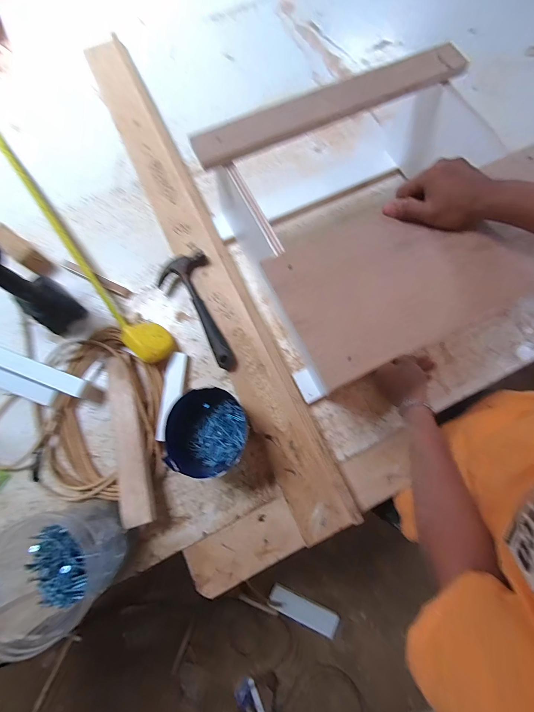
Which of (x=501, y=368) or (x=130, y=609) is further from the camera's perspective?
(x=130, y=609)

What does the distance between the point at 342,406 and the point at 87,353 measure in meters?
0.498

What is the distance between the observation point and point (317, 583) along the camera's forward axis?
3.837 ft

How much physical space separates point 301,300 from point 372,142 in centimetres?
58.7

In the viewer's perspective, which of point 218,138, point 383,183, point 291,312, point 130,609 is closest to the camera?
point 291,312

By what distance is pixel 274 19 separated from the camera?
31.63 inches

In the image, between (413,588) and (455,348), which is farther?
(413,588)

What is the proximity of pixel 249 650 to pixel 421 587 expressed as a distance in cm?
72.0

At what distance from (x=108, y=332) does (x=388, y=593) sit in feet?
4.659

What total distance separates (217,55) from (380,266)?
2.696ft

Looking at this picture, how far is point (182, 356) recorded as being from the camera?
55.1 cm

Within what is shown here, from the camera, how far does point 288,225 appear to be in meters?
0.646

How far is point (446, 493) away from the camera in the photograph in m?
0.368

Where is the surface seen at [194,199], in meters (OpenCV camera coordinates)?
(-0.163, -0.349, 0.635)

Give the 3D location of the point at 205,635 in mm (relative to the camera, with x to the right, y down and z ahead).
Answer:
(-240, 1083, 1101)

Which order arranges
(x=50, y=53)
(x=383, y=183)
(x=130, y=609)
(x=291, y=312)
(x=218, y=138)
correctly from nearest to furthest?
(x=291, y=312)
(x=218, y=138)
(x=383, y=183)
(x=50, y=53)
(x=130, y=609)

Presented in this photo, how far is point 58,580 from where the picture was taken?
408 millimetres

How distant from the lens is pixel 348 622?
1.118m

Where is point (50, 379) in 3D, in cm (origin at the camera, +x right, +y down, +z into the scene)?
(-38.7, 4.2, 50.7)

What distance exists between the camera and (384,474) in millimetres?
519

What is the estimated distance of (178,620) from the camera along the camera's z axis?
43.73 inches

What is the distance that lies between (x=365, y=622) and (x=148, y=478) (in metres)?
1.211

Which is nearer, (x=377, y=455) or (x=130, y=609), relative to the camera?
(x=377, y=455)
